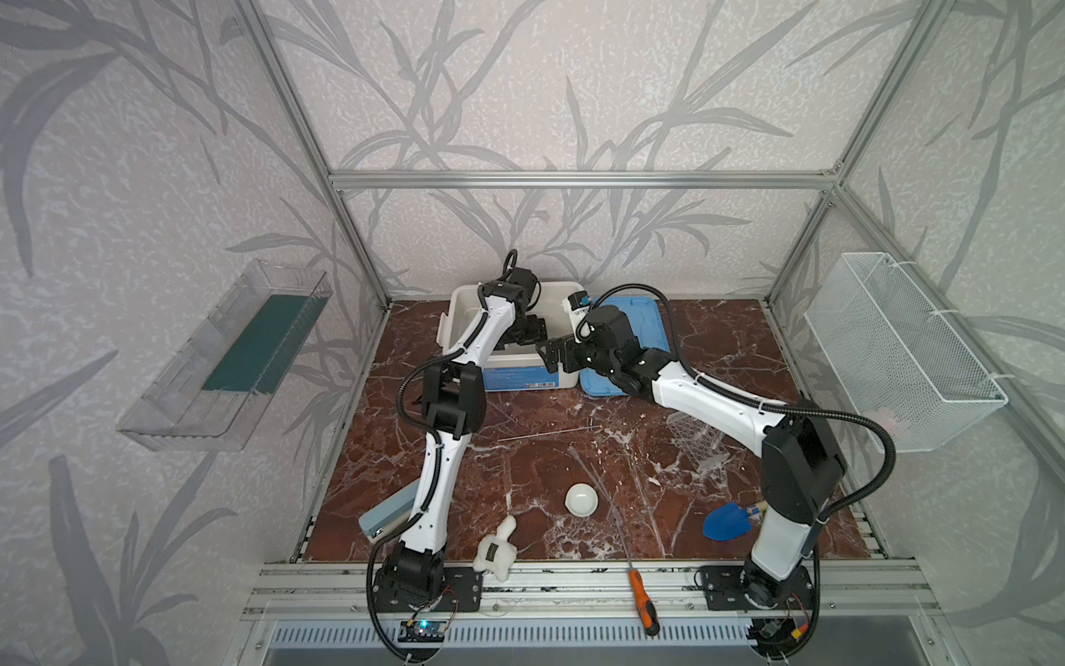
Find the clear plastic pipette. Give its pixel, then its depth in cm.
(571, 449), 93.1 cm
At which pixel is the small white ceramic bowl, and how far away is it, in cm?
(581, 500), 84.7 cm
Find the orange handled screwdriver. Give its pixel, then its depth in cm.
(649, 617), 70.2 cm
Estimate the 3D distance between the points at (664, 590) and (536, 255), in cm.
85.7
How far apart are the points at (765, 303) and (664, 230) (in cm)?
42.8
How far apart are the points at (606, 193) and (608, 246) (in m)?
0.162
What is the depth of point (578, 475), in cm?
89.6
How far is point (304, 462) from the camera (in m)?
0.908
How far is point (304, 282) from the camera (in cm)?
89.7
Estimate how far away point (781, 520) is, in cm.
55.4
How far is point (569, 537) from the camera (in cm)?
81.4
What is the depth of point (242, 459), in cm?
73.4
